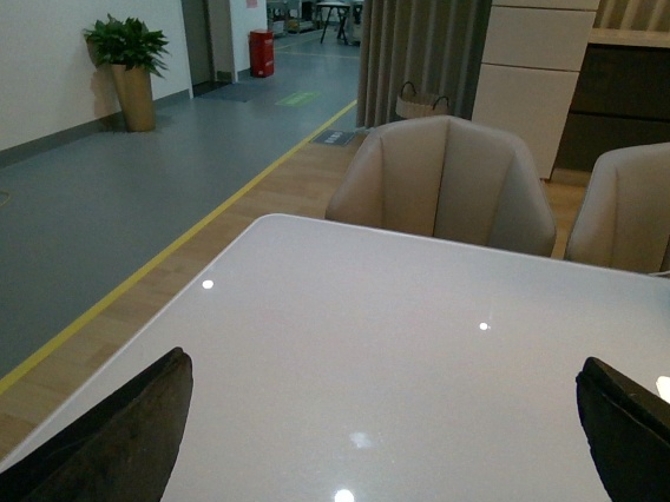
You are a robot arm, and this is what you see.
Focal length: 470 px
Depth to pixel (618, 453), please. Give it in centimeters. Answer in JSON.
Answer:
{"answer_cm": 8.2}
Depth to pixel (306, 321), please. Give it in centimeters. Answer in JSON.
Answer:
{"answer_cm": 65.3}
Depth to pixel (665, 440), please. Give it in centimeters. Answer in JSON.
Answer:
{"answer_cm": 7.2}
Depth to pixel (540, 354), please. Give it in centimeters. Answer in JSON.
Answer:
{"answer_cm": 60.3}
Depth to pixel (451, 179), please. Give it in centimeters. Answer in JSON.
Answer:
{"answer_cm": 90.5}
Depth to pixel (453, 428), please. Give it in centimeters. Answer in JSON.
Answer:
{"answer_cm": 49.3}
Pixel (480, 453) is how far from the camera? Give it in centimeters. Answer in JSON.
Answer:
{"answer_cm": 46.7}
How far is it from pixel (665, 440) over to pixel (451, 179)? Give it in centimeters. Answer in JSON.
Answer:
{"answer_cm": 86.5}
